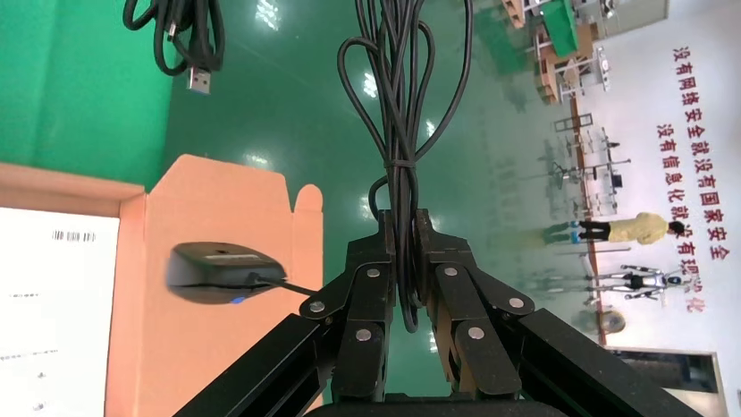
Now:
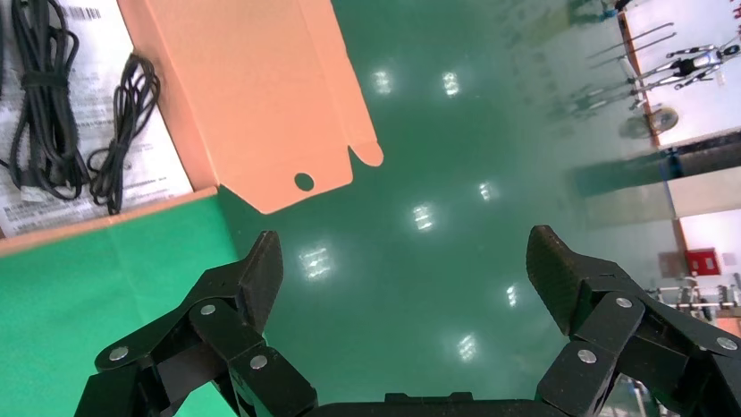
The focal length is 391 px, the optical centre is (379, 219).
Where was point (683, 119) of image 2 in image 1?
[629, 327]
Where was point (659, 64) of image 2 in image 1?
[614, 271]
